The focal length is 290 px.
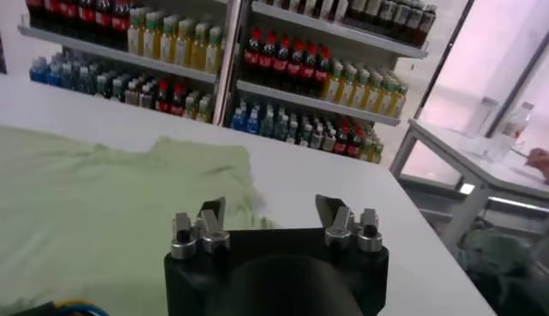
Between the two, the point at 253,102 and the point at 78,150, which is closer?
the point at 78,150

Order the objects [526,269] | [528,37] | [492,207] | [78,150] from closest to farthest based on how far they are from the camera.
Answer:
1. [78,150]
2. [526,269]
3. [528,37]
4. [492,207]

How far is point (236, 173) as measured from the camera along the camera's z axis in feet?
1.621

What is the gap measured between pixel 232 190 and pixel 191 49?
1.125m

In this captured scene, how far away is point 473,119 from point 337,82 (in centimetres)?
64.9

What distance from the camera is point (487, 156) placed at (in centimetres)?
102.4

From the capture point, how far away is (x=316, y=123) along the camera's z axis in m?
1.606

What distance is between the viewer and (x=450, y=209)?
2.250 metres

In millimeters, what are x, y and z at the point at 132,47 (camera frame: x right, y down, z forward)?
(-680, -532, 1322)

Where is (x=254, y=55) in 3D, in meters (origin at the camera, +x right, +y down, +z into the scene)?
(-0.112, -0.506, 1.358)

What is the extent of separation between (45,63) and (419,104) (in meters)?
1.843

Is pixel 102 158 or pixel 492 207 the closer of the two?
pixel 102 158

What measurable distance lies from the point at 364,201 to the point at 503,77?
7.185 feet

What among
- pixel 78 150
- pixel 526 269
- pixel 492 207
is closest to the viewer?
pixel 78 150

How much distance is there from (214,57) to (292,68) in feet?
1.237

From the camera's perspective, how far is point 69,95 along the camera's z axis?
0.588 meters

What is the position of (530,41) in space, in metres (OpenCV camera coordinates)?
(1.712, -0.810, 1.915)

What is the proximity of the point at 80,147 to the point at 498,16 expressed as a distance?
241.8 centimetres

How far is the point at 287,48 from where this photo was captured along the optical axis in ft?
4.502

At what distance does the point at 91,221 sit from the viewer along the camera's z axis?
32.1 centimetres

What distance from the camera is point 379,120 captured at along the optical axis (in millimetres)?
1497

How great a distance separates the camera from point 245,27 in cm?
128.6

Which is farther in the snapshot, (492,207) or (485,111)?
(492,207)
